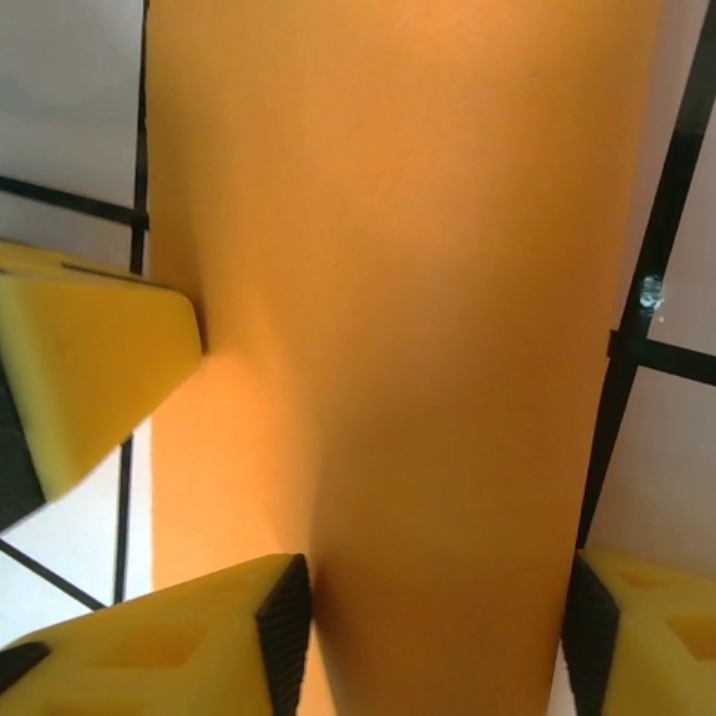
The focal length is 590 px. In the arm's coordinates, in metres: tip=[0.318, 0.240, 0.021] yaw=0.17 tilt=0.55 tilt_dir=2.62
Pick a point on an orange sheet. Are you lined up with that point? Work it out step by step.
Orange sheet: at (391, 182)
Going straight down, the gripper lands at: (441, 576)
Offset right in the picture: about -0.007 m
Offset up in the picture: about 0.062 m
Picture right, in the arm's axes = (cos(yaw), sin(yaw)) = (cos(0.17), sin(0.17)) = (0.986, 0.169)
Picture up, in the arm's axes = (-sin(yaw), cos(yaw)) = (-0.169, 0.986)
Move = offset right * picture right + offset up * picture up = -0.007 * (0.986, 0.169) + 0.062 * (-0.169, 0.986) = (-0.017, 0.060) m
New position = tip + move = (0.318, 0.240) + (-0.017, 0.060) = (0.301, 0.300) m
Distance to move = sqrt((-0.017)^2 + 0.060^2) = 0.062 m
Lined up (within 0.02 m)? 0.062 >= 0.02, so no
